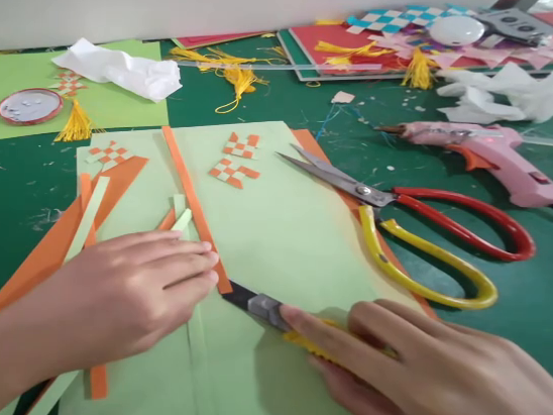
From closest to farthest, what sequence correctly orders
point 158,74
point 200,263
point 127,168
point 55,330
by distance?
point 55,330
point 200,263
point 127,168
point 158,74

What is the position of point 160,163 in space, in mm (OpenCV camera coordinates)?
(-108, -54, 281)

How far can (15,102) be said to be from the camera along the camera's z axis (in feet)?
0.881

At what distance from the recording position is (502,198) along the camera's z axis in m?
0.351

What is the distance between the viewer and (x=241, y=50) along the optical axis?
16.23 inches

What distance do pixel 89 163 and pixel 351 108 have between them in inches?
11.86

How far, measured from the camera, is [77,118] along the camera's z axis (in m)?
0.283

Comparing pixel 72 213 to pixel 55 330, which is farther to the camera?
pixel 72 213

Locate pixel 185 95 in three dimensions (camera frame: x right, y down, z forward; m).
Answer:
(-0.102, -0.176, 0.342)

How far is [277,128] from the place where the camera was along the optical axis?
341 mm

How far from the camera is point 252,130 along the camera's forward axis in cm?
33.1

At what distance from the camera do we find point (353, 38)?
1.431 ft

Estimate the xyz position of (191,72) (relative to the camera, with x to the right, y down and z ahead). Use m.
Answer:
(-0.102, -0.231, 0.367)

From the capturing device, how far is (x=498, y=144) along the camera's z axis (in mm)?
355

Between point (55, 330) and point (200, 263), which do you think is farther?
point (200, 263)

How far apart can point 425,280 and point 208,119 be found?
10.23 inches

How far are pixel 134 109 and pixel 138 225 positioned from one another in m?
0.186

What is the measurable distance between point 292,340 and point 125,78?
1.196 ft

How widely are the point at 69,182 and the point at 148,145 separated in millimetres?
92

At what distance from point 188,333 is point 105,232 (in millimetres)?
111

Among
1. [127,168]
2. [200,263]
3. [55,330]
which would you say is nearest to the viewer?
[55,330]

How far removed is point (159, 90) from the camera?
317 millimetres

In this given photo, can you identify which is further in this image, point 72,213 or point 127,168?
point 127,168
